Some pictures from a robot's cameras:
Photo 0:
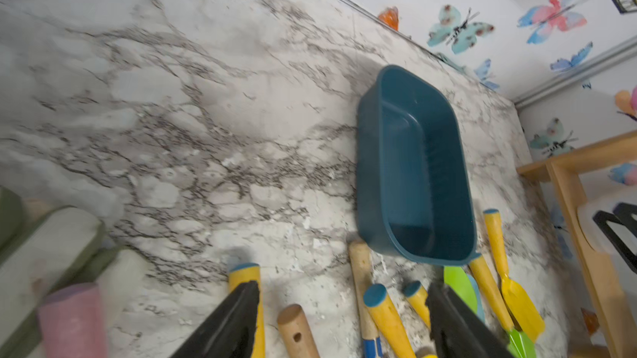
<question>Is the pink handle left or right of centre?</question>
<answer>left</answer>
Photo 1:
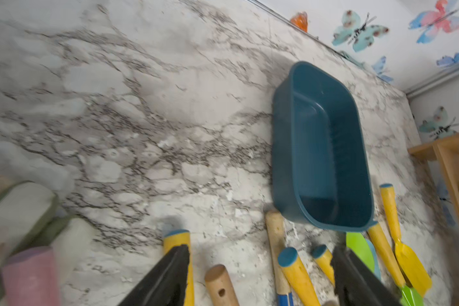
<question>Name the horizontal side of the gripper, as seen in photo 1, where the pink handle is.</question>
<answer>left</answer>
